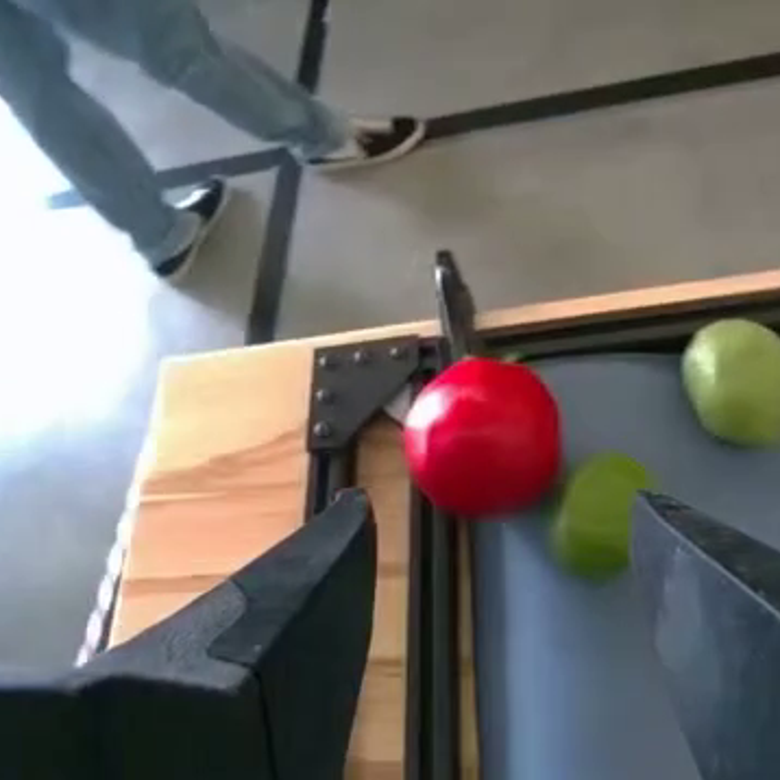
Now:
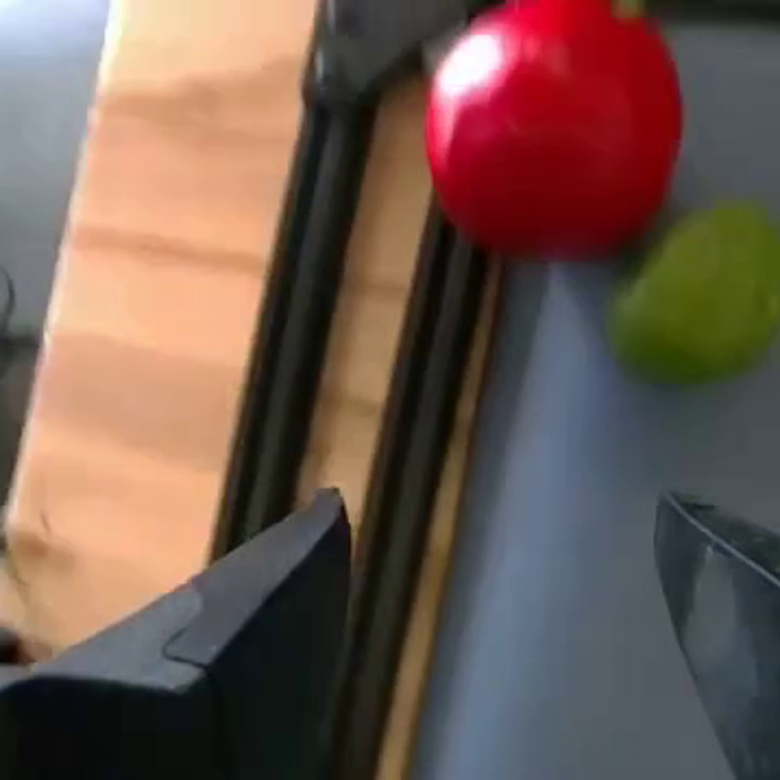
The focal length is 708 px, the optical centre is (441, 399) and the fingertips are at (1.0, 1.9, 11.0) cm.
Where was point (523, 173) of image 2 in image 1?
[474, 458]
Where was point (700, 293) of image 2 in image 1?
[599, 506]
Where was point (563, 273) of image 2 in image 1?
[510, 522]
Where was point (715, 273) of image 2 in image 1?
[608, 491]
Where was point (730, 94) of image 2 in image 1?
[583, 396]
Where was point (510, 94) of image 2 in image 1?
[457, 416]
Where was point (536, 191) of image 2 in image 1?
[484, 468]
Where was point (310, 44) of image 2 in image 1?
[308, 417]
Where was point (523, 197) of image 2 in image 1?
[477, 472]
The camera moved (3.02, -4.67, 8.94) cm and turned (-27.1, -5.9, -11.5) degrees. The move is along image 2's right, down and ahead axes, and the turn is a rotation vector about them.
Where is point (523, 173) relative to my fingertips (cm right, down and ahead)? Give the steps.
Match in image 1: (474, 458)
Lens distortion: small
Corrected for the turn = (474, 458) rotated by (27.1, 5.9, 11.5) degrees = (576, 123)
Disparity in x = 576 - 523 = 53 px
Pixels from centre = 576 - 441 = 135 px
Depth = (focal length * move right - pixels from centre * move ahead) / disparity = (708 * 3.02 - 135 * 8.94) / 53 = (2138.16 - 1206.9) / 53 = 931.26 / 53 = 17.6 cm
Right of the camera = (x - centre x) * depth / focal length = (523 - 441) * 17.6 / 708 = 2.0 cm
Down from the camera = (y - centre y) * depth / focal length = (173 - 399) * 17.6 / 708 = -5.6 cm
Offset = (right, down, depth) - fingertips = (2.0, -5.6, 17.6) - (1.0, 1.9, 11.0) = (1.0, -7.5, 6.6) cm
Would the fingertips close on that exact spot? no
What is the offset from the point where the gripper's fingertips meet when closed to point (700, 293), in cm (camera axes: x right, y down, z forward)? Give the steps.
Match in image 1: (599, 506)
Lens distortion: small
Corrected for the turn = (599, 506) rotated by (27.1, 5.9, 11.5) degrees = (694, 203)
Disparity in y = 203 - 293 = -90 px
Pixels from centre = 203 - 399 = -196 px
Depth = (focal length * move down - pixels from centre * move ahead) / disparity = (708 * (-4.67) - (-196) * 8.94) / (-90) = (-3306.36 - (-1752.24)) / (-90) = -1554.12 / (-90) = 17.3 cm
Right of the camera = (x - centre x) * depth / focal length = (700 - 441) * 17.3 / 708 = 6.3 cm
Down from the camera = (y - centre y) * depth / focal length = (293 - 399) * 17.3 / 708 = -2.6 cm
Offset = (right, down, depth) - fingertips = (6.3, -2.6, 17.3) - (1.0, 1.9, 11.0) = (5.3, -4.5, 6.3) cm
Would the fingertips close on that exact spot? no
